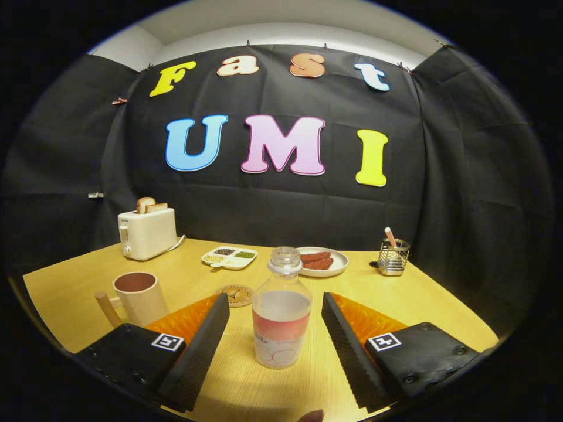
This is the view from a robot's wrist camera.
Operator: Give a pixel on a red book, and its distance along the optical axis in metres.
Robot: Not in frame.
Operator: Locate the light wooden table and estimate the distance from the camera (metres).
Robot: column 416, row 299, 0.328 m
